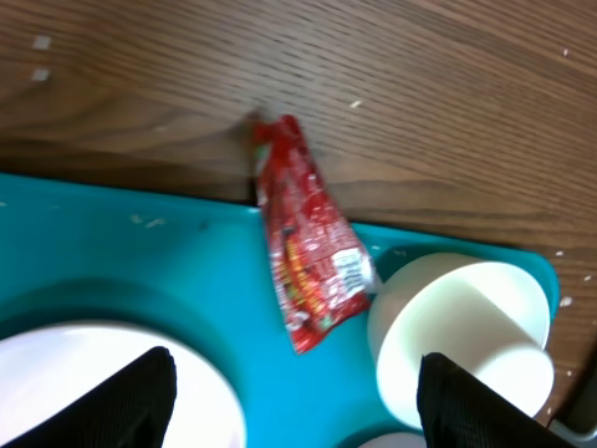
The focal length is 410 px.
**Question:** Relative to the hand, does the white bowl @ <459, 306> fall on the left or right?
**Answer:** Right

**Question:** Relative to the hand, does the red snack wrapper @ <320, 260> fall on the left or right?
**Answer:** Right

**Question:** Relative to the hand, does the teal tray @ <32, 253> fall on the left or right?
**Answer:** Left

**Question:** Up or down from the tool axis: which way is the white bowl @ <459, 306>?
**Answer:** Down

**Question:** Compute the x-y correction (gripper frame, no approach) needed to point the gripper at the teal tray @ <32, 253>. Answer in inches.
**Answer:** Left by 5.6 in, down by 1.5 in

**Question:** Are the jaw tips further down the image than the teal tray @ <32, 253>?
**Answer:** Yes

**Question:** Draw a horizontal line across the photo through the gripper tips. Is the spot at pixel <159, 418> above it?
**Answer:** No

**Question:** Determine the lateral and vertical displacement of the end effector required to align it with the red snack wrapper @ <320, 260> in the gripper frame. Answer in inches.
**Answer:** Right by 0.5 in, down by 1.6 in

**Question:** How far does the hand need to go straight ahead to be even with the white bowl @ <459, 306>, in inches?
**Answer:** About 4.6 in

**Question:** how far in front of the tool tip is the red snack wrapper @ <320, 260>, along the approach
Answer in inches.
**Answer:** About 4.7 in

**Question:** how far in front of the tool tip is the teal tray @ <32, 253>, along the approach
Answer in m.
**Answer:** About 0.117 m

